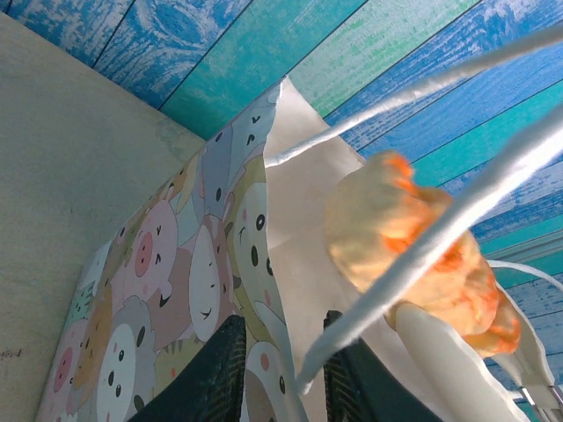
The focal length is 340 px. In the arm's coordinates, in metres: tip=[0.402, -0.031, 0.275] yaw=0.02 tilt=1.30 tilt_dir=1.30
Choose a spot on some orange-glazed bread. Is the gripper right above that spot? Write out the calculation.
Orange-glazed bread: pixel (405, 238)
Where the gripper would land: (281, 331)
Gap right in the image ~ 0.037 m
Gap up in the image ~ 0.037 m
Image right, in the arm's axes = (cos(yaw), sin(yaw)) = (cos(0.02), sin(0.02)) = (1.000, 0.020)
Image up, in the arm's axes = (-sin(yaw), cos(yaw)) = (-0.020, 1.000)
Move = gap right * image right + gap up * image up = 0.037 * (1.000, 0.020) + 0.037 * (-0.020, 1.000) = (0.036, 0.038) m
Goal = tip + move = (0.402, -0.031) + (0.036, 0.038) = (0.438, 0.007) m
Length of the move = sqrt(0.036**2 + 0.038**2) = 0.052 m
Lined up (within 0.02 m)? 0.052 >= 0.02, so no
